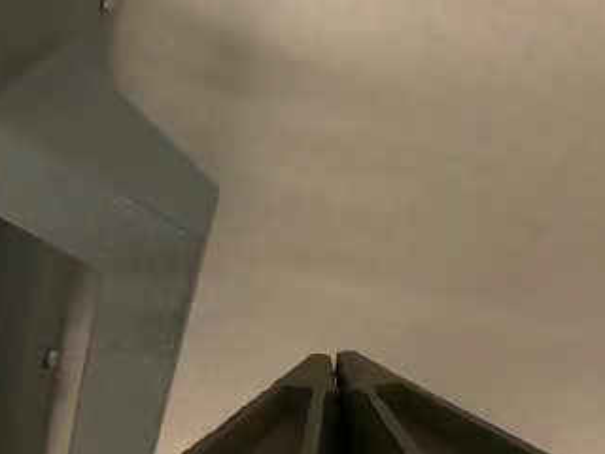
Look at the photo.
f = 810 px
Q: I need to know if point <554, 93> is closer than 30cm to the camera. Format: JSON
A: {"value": true}
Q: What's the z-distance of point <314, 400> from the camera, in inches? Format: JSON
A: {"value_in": 4.5}
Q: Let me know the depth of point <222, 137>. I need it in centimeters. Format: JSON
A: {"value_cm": 20.7}
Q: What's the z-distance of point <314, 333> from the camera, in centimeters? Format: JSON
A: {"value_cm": 23.0}
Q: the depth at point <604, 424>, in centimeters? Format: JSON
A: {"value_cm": 23.8}
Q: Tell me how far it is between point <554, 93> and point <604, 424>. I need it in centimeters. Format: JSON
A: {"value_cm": 10.3}
